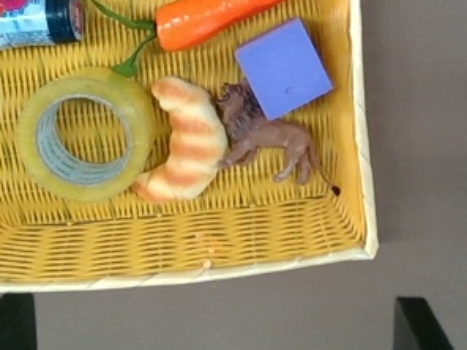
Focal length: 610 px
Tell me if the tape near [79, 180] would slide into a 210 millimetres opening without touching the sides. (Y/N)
Y.
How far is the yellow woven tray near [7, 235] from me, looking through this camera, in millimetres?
581 millimetres.
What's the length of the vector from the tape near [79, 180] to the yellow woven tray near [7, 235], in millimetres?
114 millimetres.
